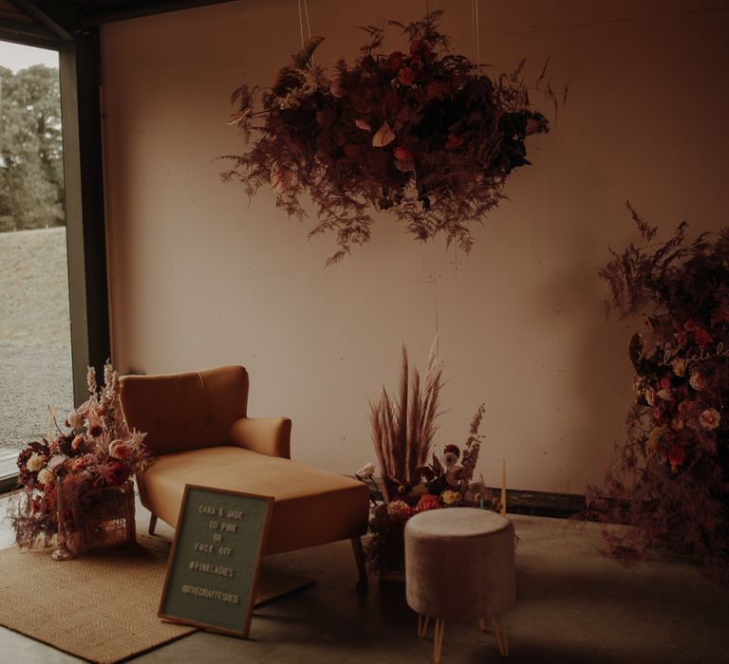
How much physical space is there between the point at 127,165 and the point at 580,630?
4345mm

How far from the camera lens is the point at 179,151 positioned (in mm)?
5984

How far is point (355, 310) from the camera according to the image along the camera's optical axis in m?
5.47

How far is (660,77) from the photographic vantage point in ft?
15.2

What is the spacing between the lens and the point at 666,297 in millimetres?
4133

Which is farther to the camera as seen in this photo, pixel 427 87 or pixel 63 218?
pixel 63 218

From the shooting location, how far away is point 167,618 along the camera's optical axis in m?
3.45

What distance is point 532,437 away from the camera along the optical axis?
5027 millimetres

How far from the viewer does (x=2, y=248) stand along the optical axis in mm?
5520

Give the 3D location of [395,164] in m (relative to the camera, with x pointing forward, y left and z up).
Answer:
(3.32, -0.11, 0.61)

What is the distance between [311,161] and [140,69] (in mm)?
3120

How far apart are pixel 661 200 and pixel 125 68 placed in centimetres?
362

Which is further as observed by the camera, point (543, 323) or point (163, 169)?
point (163, 169)

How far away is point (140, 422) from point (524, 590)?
201cm

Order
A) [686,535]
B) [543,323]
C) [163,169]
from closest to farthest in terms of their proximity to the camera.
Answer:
[686,535], [543,323], [163,169]

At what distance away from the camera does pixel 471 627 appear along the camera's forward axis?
3.36m

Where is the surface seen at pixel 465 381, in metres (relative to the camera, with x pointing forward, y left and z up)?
(5.18, -0.57, -0.28)

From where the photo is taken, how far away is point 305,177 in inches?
138

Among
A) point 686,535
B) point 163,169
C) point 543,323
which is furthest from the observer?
point 163,169

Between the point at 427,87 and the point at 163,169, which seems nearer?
the point at 427,87

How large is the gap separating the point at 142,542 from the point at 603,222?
2851 mm

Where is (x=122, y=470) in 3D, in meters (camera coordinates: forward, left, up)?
(4.27, 1.13, -0.65)

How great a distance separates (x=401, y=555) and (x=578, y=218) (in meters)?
2.08
